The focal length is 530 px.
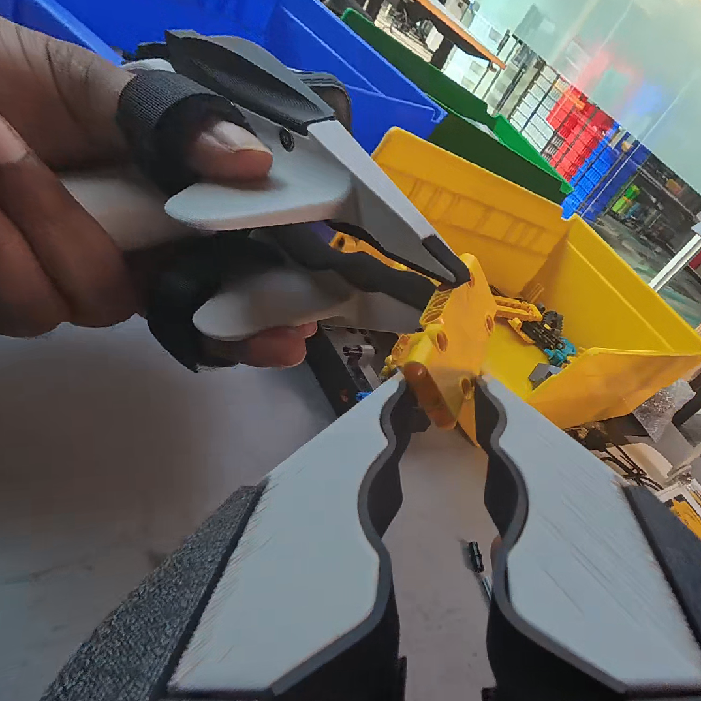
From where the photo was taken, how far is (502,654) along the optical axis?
6.6cm

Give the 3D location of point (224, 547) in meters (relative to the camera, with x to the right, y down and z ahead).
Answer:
(-0.019, 0.031, 0.083)

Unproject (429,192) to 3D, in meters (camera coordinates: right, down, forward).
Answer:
(0.068, -0.118, 0.429)

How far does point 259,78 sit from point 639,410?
47.5 cm

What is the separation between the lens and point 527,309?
0.509 metres

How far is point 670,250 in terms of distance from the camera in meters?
4.651

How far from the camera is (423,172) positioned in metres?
0.413

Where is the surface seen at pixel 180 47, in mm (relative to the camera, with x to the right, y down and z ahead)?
(-48, -91, 195)

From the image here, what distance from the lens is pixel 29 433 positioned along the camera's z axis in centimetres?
20.9

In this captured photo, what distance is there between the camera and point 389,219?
156 millimetres

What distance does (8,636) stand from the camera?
0.156 m

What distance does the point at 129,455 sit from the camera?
8.59 inches

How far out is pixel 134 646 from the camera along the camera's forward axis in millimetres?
68
